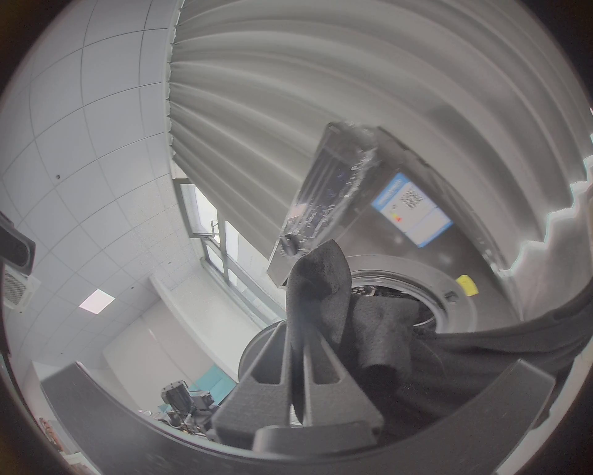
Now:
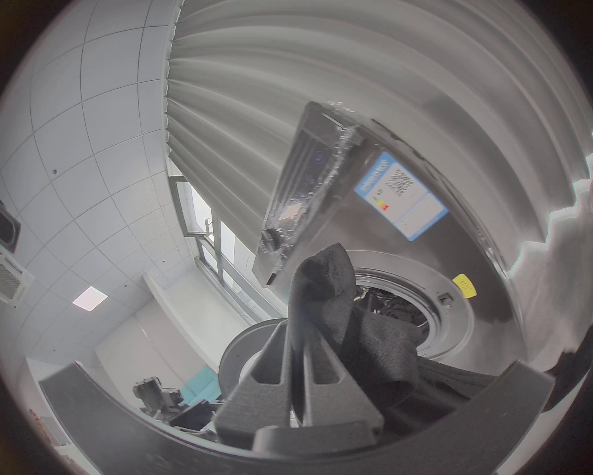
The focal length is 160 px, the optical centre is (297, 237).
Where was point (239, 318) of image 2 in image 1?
[246, 317]
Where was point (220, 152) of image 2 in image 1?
[227, 156]
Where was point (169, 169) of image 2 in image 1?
[173, 172]
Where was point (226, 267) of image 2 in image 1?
[232, 267]
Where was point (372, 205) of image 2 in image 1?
[387, 218]
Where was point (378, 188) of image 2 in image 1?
[393, 203]
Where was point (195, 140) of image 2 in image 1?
[200, 143]
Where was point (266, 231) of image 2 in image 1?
[285, 237]
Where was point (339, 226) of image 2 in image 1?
[357, 234]
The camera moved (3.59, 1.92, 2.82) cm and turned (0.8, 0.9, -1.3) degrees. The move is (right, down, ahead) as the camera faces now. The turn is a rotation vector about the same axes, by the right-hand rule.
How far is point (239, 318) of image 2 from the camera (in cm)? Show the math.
Same point in image 1: (246, 317)
Lens distortion: too large to triangulate
Depth ≈ 328.6 cm
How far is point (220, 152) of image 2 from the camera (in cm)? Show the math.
Same point in image 1: (227, 156)
Lens distortion: too large to triangulate
Depth ≈ 98.9 cm
